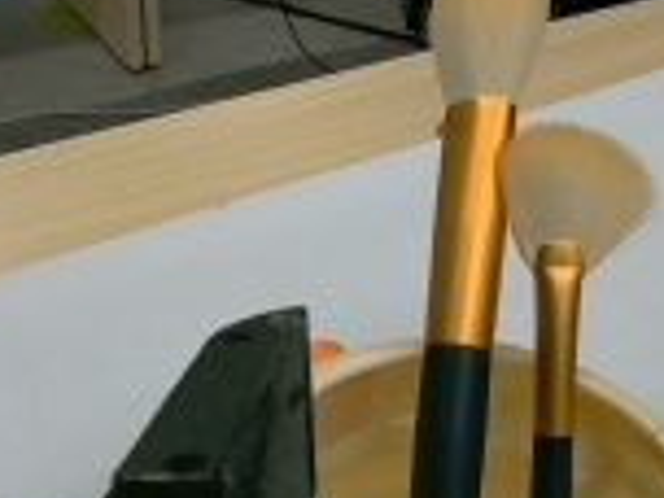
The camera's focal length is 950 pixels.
1. For this image, determine the depth of the tall brush seen at column 469, row 259. Give it in cm. Return JSON.
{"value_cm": 17.0}
2. Is the surface at column 342, row 342 located more distant from the camera compared to the surface at column 556, row 32? Return JSON.
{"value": false}
3. How much distance separates the camera from the surface at column 155, row 85? Give it in cm. Return JSON.
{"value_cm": 175.3}
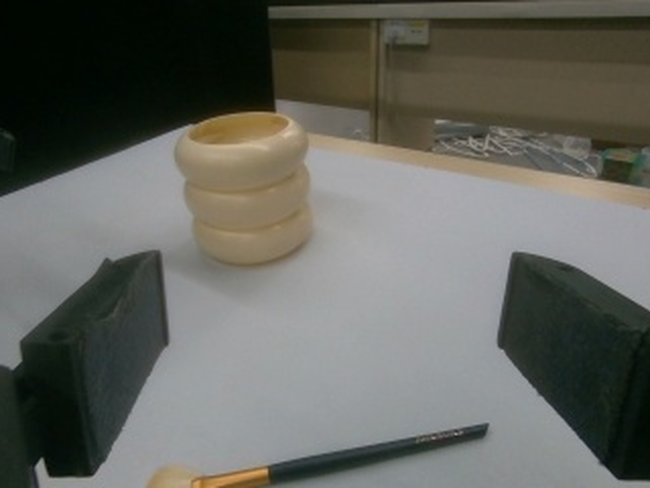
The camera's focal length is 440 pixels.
4. For this image, determine the depth of the cup seen at column 250, row 188. Give it in cm. Return JSON.
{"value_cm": 31.3}
5. Is the surface at column 413, row 326 located more distant from the camera compared to the surface at column 397, row 273? Return JSON.
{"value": false}
6. How much distance separates the camera from the surface at column 581, row 228? Give it in cm. Return JSON.
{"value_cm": 37.7}
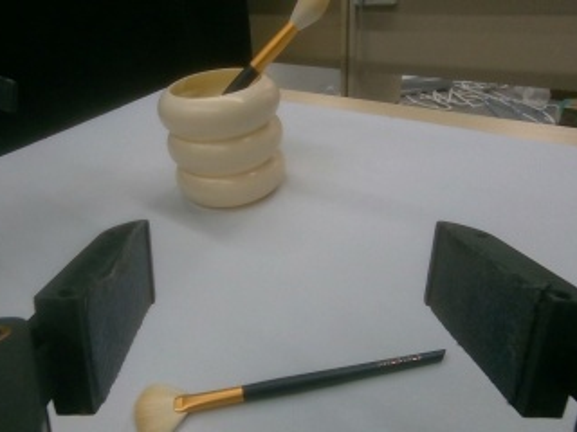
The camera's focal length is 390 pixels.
7. For this image, determine the depth of the surface at column 9, row 386. Give it in cm. Return JSON.
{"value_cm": 4.8}
8. Is the surface at column 87, row 207 located more distant from the camera compared to the loose fan brush seen at column 282, row 387? Return JSON.
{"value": true}
9. How much distance separates the camera from the surface at column 114, row 119? Give it in cm. Return JSON.
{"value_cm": 54.9}
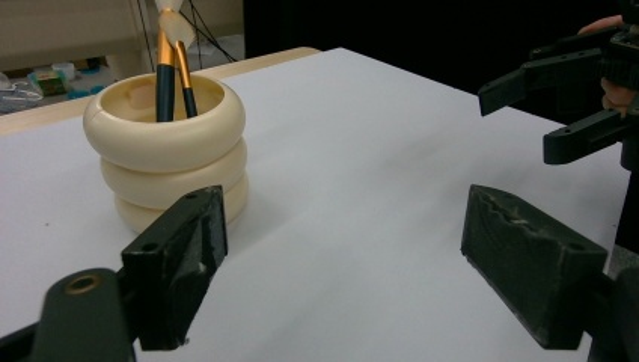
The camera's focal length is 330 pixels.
10. For this image, determine the depth of the surface at column 273, row 252. Give it in cm. Return JSON.
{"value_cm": 25.0}
11. Is the surface at column 107, row 227 located more distant from the camera compared to the holder seen at column 166, row 151? Return JSON.
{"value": true}
12. How much distance separates the camera from the surface at column 131, row 124? Give it in cm. Return JSON.
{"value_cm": 19.1}
